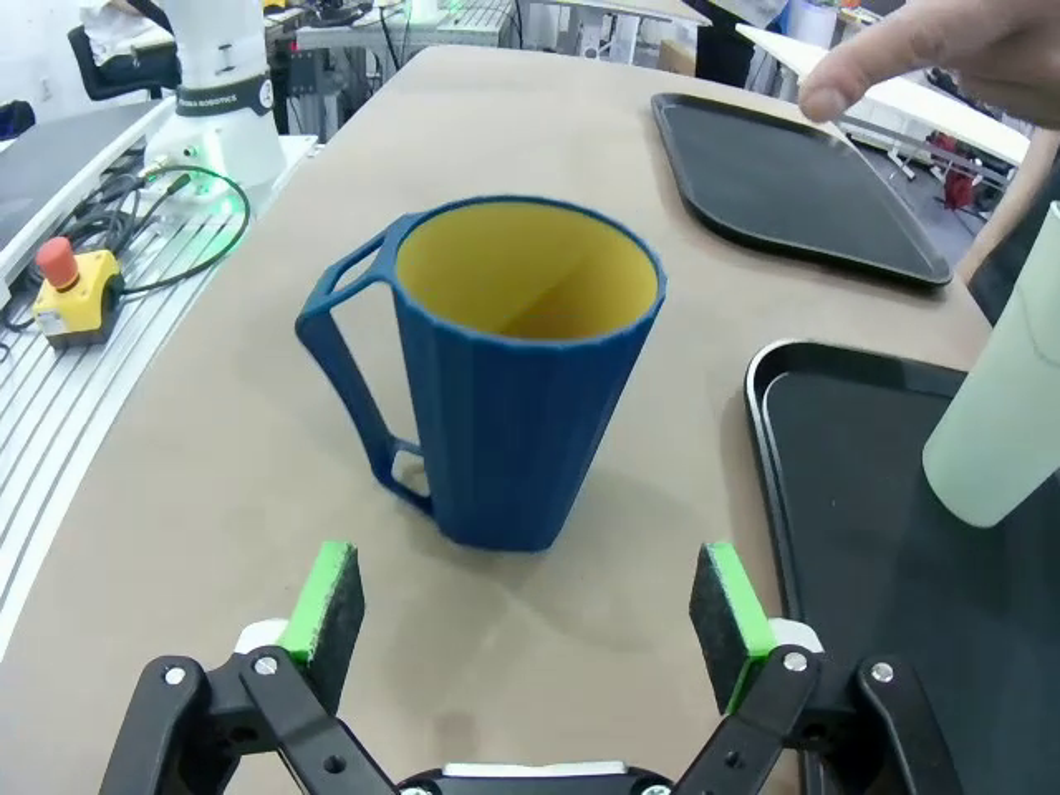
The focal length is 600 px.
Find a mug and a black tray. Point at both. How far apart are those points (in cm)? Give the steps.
Mug: pixel (527, 297), depth ≈ 21.4 cm
Black tray: pixel (881, 570), depth ≈ 24.1 cm
Offset in the image plane ≈ 20.2 cm
Depth offset = 24.1 − 21.4 = 2.7 cm
Straight-line distance = √(offset in the image plane² + depth offset²) = √(20.2² + 2.7²) = 20.4 cm
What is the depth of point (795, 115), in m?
0.710
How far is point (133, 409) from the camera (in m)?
0.259
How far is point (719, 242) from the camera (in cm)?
41.9
